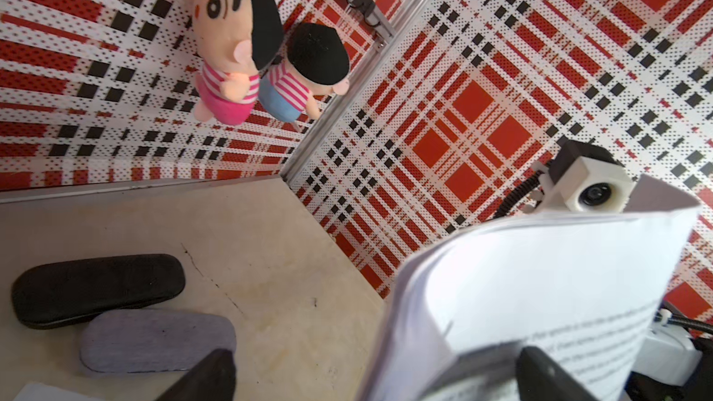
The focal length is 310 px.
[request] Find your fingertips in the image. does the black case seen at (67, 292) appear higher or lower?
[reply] Higher.
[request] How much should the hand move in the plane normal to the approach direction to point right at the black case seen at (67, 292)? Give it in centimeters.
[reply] Left by 32.1 centimeters, down by 14.6 centimeters.
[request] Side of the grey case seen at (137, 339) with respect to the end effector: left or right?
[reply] Left.
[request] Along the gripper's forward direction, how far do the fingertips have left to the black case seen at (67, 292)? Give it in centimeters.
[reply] About 17.8 centimeters.
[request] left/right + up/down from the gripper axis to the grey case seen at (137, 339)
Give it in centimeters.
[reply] Left by 25.6 centimeters, down by 19.6 centimeters.
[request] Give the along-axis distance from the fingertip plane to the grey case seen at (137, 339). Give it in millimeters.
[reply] About 165 millimeters.
